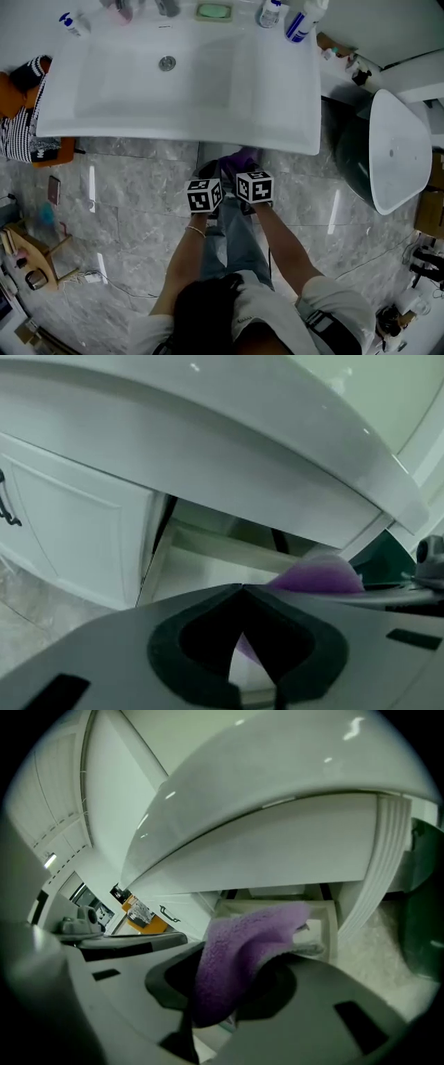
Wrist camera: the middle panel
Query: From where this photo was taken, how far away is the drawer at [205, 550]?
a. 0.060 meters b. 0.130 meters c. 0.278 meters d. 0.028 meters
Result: c
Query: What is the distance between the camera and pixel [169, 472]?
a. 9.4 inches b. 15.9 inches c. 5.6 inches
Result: c
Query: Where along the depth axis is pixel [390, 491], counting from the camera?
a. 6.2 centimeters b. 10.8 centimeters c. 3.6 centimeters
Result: b
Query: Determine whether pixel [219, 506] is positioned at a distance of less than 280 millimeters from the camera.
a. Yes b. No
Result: a
